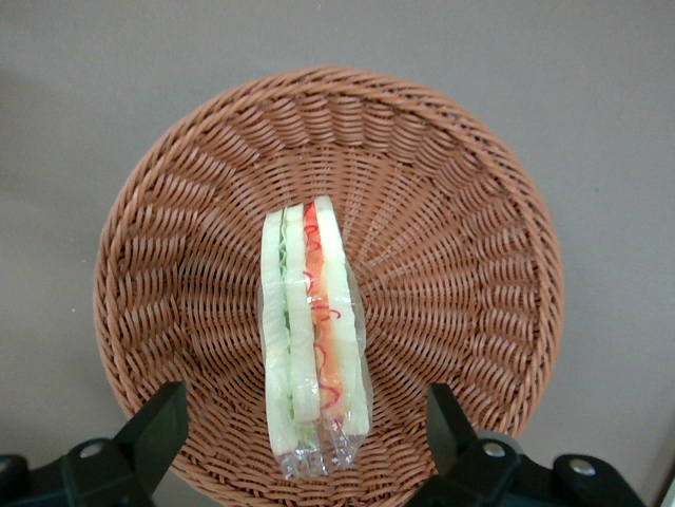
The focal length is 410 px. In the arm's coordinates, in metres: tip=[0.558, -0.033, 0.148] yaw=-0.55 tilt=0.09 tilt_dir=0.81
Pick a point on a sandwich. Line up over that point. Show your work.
Sandwich: at (313, 331)
Where the gripper would land: (313, 364)
Error right in the picture ≈ 0.000 m
Error up in the picture ≈ 0.013 m
Picture right, in the arm's axes = (cos(yaw), sin(yaw)) = (cos(-0.55), sin(-0.55)) = (0.853, -0.523)
Picture up, in the arm's axes = (-sin(yaw), cos(yaw)) = (0.523, 0.853)
Move = error right · picture right + error up · picture up = 0.000 · (0.853, -0.523) + 0.013 · (0.523, 0.853) = (0.007, 0.011) m
New position = tip + move = (0.558, -0.033) + (0.007, 0.011) = (0.565, -0.022) m
Distance to move = √(0.007² + 0.011²) = 0.013 m
Lined up before the move (within 0.02 m)? 0.013 < 0.02, so yes
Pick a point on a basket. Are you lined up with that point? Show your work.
Basket: at (454, 265)
Where the gripper would land: (313, 364)
Error right in the picture ≈ 0.097 m
Error up in the picture ≈ 0.037 m
Picture right, in the arm's axes = (cos(yaw), sin(yaw)) = (cos(-0.55), sin(-0.55)) = (0.853, -0.523)
Picture up, in the arm's axes = (-sin(yaw), cos(yaw)) = (0.523, 0.853)
Move = error right · picture right + error up · picture up = 0.097 · (0.853, -0.523) + 0.037 · (0.523, 0.853) = (0.102, -0.019) m
New position = tip + move = (0.558, -0.033) + (0.102, -0.019) = (0.660, -0.052) m
Distance to move = √(0.102² + (-0.019)²) = 0.104 m
Lined up (within 0.02 m)? 0.104 ≥ 0.02, so no
